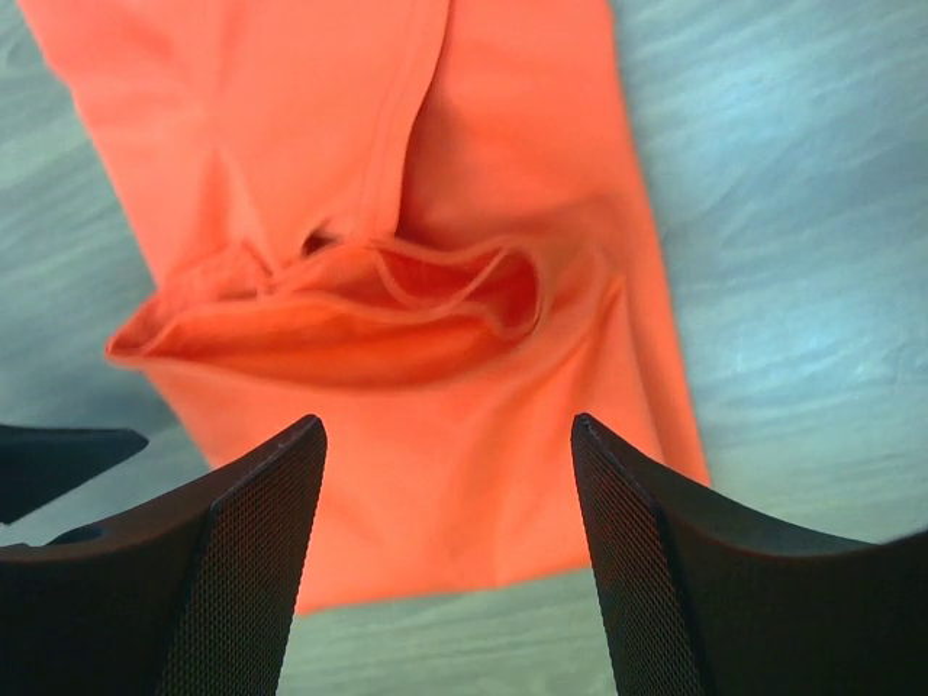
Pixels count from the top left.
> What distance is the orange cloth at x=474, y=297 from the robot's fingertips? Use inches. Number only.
3.2
